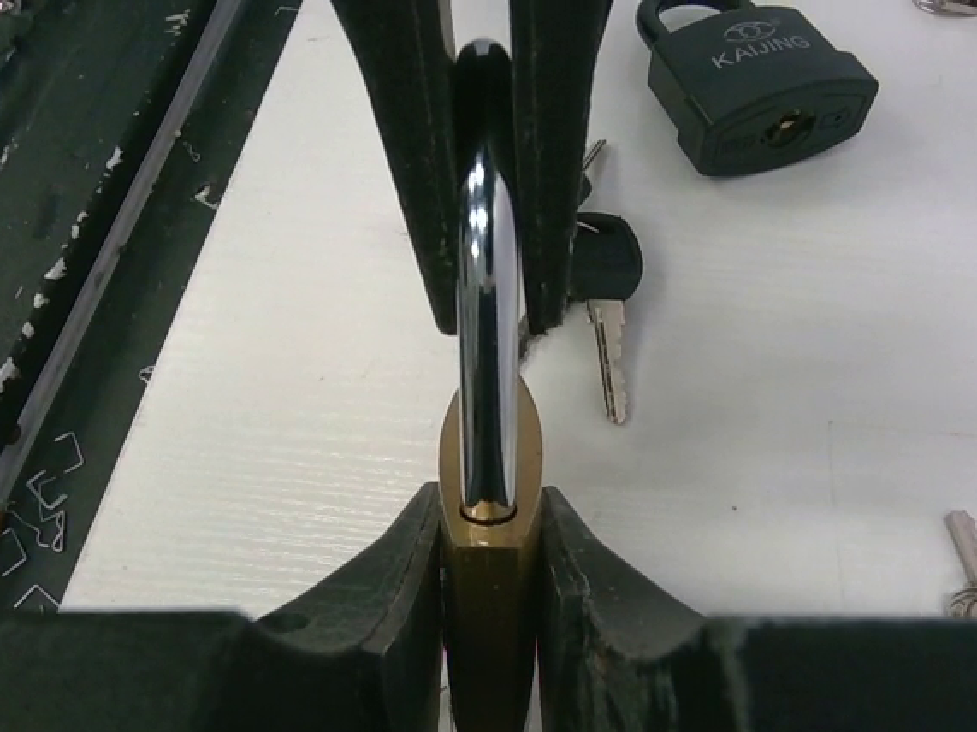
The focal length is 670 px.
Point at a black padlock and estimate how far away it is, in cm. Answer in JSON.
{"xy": [758, 94], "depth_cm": 19.4}
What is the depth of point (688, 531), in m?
0.167
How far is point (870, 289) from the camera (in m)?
0.197
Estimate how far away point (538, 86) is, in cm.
6.9
